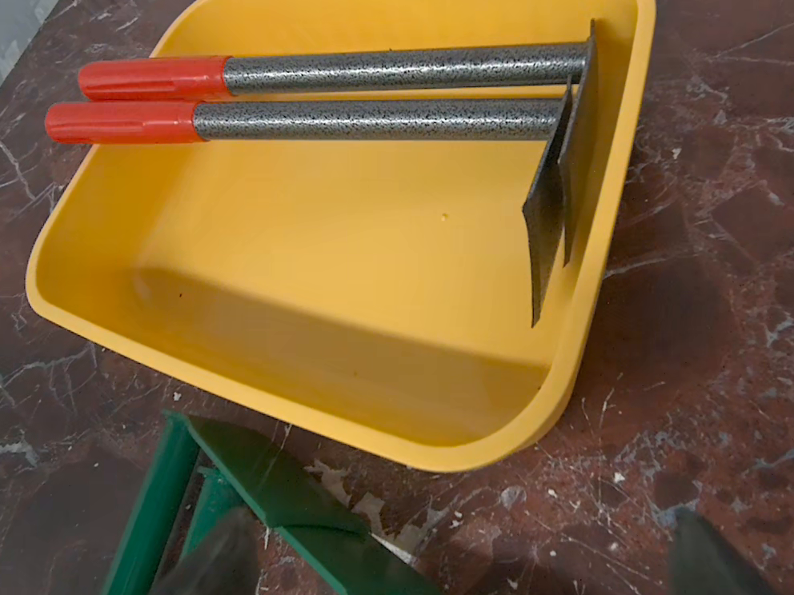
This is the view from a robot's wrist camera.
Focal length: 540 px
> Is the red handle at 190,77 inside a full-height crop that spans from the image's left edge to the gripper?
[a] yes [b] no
a
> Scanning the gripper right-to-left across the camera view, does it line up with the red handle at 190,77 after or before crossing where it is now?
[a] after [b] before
a
